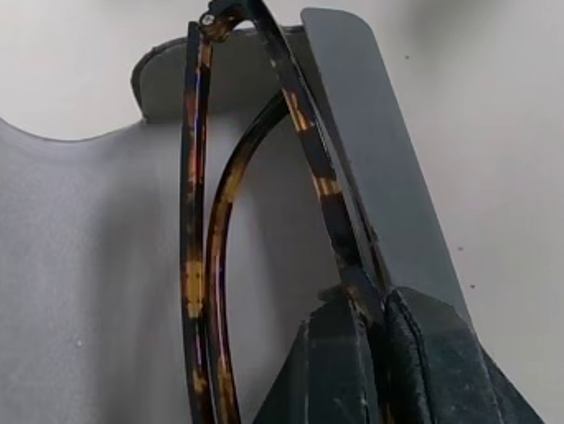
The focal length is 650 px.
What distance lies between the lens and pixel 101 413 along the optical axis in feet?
0.434

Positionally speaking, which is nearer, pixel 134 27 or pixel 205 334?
pixel 205 334

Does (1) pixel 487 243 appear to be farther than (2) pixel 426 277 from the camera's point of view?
Yes

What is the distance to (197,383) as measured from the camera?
0.382 ft

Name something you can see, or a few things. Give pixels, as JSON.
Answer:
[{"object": "glasses", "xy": [208, 307]}]

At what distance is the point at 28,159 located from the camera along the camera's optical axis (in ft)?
0.528

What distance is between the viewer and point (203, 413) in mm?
114

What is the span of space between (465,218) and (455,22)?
0.061 m

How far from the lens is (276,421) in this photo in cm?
6.6

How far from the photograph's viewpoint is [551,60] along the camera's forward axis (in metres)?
0.172

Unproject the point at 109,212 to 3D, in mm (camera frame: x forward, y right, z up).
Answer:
(156, -40, 0)

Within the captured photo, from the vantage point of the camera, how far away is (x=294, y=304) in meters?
0.138

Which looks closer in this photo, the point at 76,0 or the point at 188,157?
the point at 188,157

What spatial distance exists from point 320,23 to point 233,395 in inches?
3.02

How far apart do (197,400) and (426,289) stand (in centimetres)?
4.6

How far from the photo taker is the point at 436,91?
0.169 m

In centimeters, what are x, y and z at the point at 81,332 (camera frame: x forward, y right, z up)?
(14.1, -4.3, -2.6)

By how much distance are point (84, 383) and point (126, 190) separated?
0.047 metres
